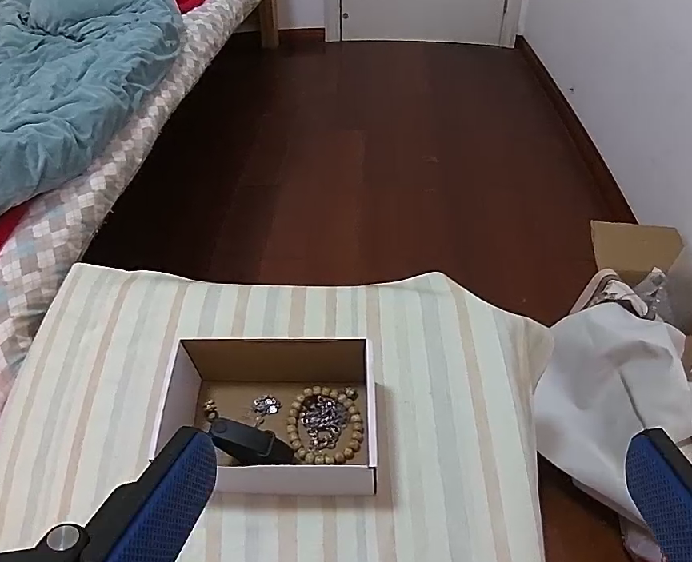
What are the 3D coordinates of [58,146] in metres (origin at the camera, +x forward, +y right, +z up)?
(0.666, -0.462, 0.209)

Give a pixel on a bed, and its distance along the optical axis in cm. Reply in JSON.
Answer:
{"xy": [46, 244], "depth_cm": 64.1}

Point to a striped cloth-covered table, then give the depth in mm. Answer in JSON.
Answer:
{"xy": [438, 466], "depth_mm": 411}

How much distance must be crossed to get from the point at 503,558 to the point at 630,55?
132.9 cm

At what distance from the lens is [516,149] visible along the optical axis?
154.9 centimetres

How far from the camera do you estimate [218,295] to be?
0.562 metres

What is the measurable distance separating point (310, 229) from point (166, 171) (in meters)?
0.587

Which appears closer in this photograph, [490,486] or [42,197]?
[490,486]

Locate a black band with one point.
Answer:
(247, 442)

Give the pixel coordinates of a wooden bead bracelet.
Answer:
(355,433)

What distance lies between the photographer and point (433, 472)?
0.408 metres

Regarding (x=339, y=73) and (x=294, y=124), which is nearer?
(x=294, y=124)

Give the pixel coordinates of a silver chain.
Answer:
[320, 412]

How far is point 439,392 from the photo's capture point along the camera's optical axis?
0.462 metres

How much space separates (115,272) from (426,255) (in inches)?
31.42

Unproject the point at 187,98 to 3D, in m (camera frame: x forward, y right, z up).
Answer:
(1.871, -0.672, 0.743)

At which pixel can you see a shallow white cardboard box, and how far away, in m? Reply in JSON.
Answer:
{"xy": [303, 480], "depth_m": 0.370}

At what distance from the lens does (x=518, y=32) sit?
212.1 centimetres

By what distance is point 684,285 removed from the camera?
33.00 inches

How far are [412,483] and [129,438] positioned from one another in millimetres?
279

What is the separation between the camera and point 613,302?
2.706 feet

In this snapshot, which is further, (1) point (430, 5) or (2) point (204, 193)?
(1) point (430, 5)

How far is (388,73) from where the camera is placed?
1.955m
